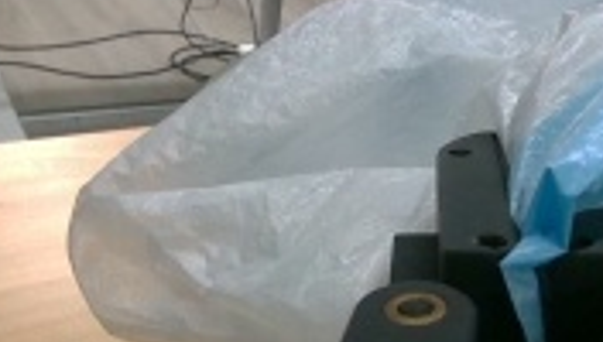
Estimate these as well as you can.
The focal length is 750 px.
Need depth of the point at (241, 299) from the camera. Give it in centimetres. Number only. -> 15.0
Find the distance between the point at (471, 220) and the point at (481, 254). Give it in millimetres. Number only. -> 8
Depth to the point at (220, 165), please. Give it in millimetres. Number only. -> 172
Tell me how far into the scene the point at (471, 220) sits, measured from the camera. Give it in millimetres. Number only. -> 91
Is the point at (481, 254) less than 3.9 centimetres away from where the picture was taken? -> No.
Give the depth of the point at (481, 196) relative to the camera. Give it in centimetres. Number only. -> 9.7
